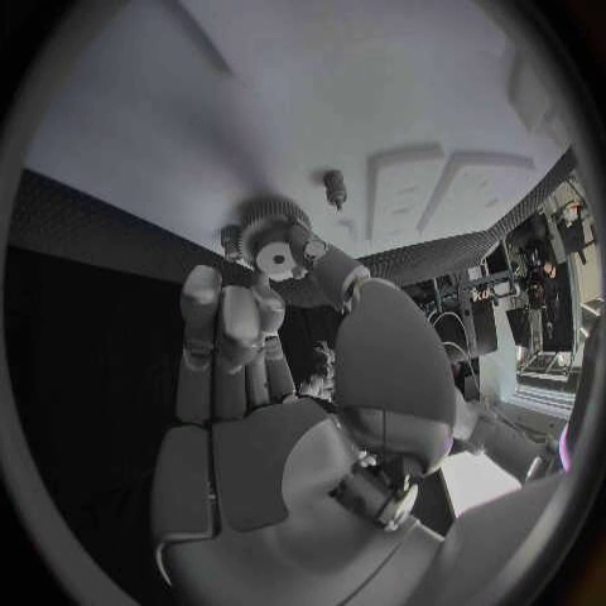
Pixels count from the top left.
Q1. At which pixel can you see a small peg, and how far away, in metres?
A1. (333, 186), 0.10 m

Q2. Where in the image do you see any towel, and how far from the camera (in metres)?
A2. Not visible

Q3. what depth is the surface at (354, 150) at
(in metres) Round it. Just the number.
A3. 0.08

